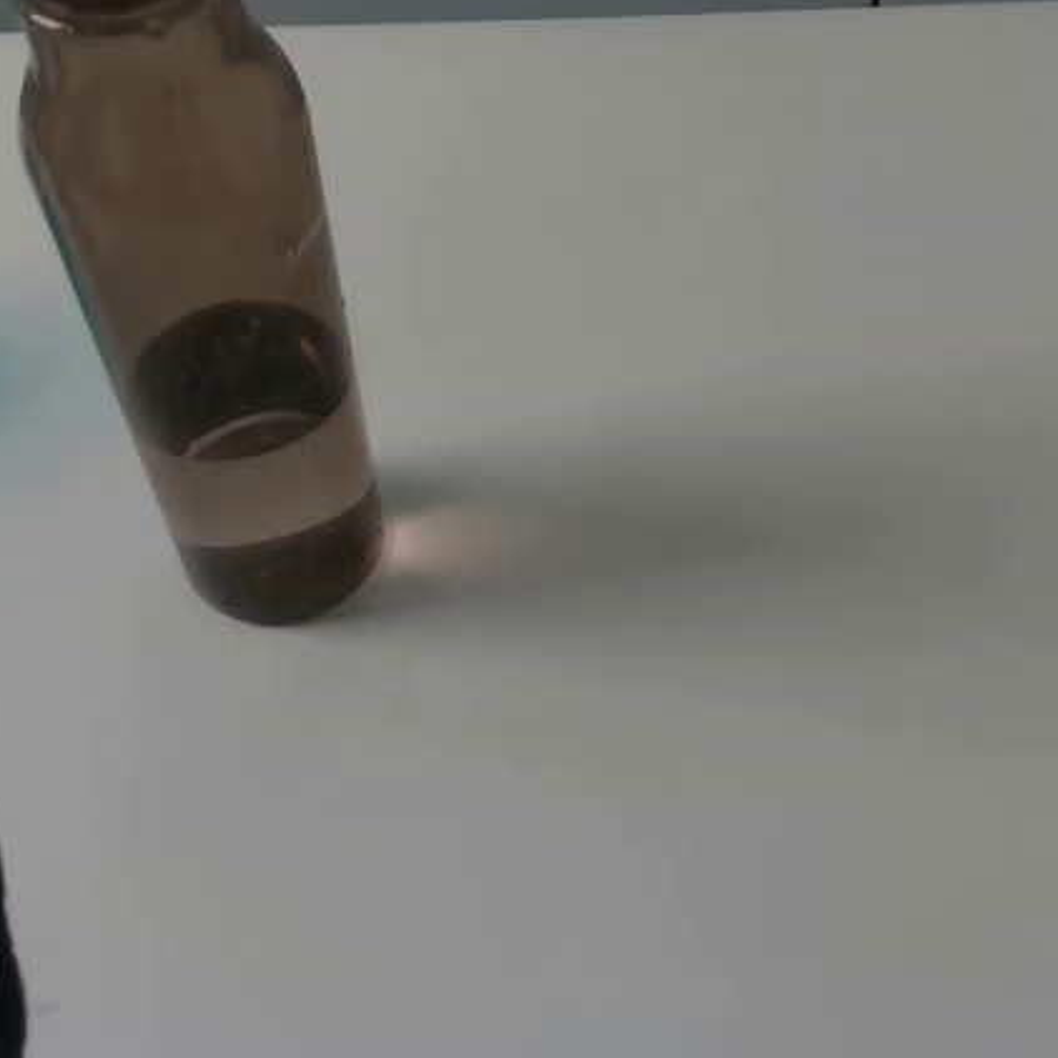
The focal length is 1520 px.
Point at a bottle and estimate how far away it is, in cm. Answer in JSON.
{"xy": [236, 412], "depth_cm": 37.3}
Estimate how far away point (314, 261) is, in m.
0.355
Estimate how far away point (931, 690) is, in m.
0.427
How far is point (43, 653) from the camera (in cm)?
44.3
